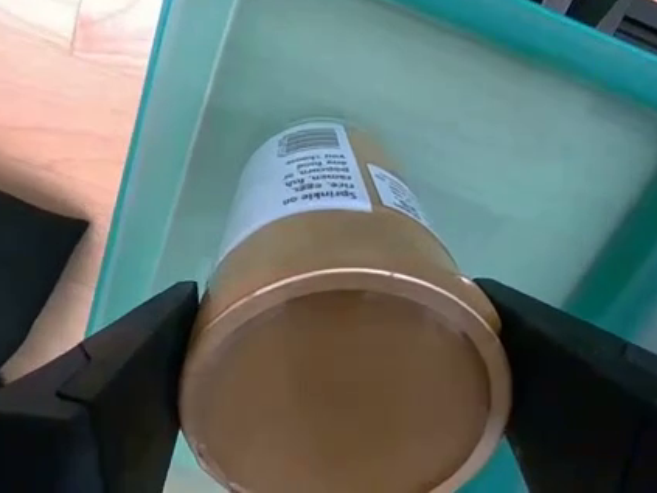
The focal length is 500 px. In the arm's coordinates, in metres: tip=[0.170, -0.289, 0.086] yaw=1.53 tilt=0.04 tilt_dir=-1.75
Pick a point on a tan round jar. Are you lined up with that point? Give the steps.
Tan round jar: pixel (339, 330)
Where the gripper would land: (335, 301)
Offset right in the picture ≈ 0.000 m
Offset up in the picture ≈ 0.006 m (measured in the arm's xy plane; from this camera angle, the point appears below the landing spot)
Picture right, in the arm's axes = (cos(yaw), sin(yaw)) = (cos(1.53), sin(1.53)) = (0.041, 0.999)
Picture up, in the arm's axes = (-sin(yaw), cos(yaw)) = (-0.999, 0.041)
Move = offset right × picture right + offset up × picture up = 0.000 × (0.041, 0.999) + 0.006 × (-0.999, 0.041) = (-0.006, 0.000) m
Target = tip + move = (0.170, -0.289) + (-0.006, 0.000) = (0.164, -0.289) m
Distance to move = √((-0.006)² + 0.000²) = 0.006 m
Lined up (within 0.02 m)? 0.006 < 0.02, so yes
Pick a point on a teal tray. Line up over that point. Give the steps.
Teal tray: pixel (533, 137)
Where the gripper would land: (335, 301)
Offset right in the picture ≈ 0.078 m
Offset up in the picture ≈ 0.018 m
Picture right, in the arm's axes = (cos(yaw), sin(yaw)) = (cos(1.53), sin(1.53)) = (0.041, 0.999)
Picture up, in the arm's axes = (-sin(yaw), cos(yaw)) = (-0.999, 0.041)
Move = offset right × picture right + offset up × picture up = 0.078 × (0.041, 0.999) + 0.018 × (-0.999, 0.041) = (-0.015, 0.079) m
Target = tip + move = (0.170, -0.289) + (-0.015, 0.079) = (0.155, -0.210) m
Distance to move = √((-0.015)² + 0.079²) = 0.080 m
Lined up before the move (within 0.02 m)? 0.080 ≥ 0.02, so no
